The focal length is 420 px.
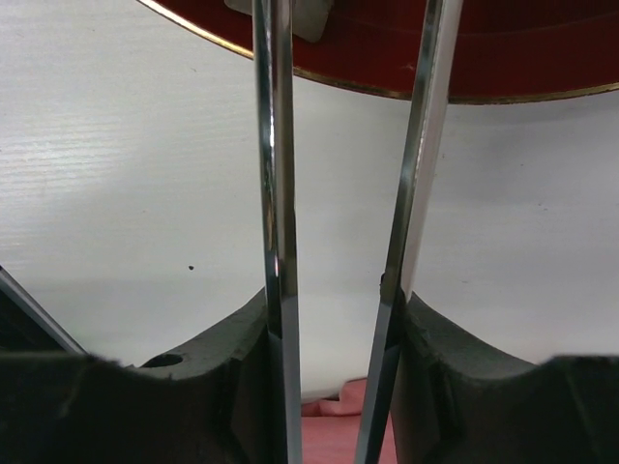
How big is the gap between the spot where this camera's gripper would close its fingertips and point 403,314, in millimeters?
49

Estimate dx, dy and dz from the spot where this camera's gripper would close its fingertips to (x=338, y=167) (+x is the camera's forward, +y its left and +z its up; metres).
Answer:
(0.018, -0.002, 0.043)

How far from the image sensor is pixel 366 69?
4.57 inches

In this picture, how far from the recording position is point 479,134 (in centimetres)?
14.9

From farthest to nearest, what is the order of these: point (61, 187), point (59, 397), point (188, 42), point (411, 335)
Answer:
point (61, 187) → point (188, 42) → point (411, 335) → point (59, 397)

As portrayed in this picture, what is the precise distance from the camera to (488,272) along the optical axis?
0.650 feet

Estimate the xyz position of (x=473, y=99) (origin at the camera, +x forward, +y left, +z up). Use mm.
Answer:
(112, -45, 37)

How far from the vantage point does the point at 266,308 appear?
0.345 ft

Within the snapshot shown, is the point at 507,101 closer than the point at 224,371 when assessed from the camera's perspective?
No

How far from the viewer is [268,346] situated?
0.321 ft

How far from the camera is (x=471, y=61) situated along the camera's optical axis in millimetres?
117

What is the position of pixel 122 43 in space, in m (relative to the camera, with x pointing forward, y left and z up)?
(0.144, 0.062, 0.063)

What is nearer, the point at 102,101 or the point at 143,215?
the point at 102,101

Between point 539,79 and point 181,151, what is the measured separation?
131mm

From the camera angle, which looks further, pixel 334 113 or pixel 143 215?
pixel 143 215

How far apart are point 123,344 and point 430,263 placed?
215 mm

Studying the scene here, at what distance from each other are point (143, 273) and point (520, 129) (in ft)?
0.643

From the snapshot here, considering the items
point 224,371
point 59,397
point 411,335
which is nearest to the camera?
point 59,397

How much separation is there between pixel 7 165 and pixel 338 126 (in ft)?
0.479

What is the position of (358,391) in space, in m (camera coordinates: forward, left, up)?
(0.283, -0.034, -0.109)

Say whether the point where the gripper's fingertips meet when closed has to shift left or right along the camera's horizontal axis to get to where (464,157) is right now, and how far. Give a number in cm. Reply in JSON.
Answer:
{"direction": "right", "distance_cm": 5.0}

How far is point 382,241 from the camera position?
0.632 feet

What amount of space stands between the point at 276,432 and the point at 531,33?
13.3cm

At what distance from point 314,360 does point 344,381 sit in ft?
0.110

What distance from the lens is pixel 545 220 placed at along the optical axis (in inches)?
6.76

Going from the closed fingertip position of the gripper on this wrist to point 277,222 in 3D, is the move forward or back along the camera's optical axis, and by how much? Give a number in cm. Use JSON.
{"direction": "back", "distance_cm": 6.2}

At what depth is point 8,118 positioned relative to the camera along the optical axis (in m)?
0.172
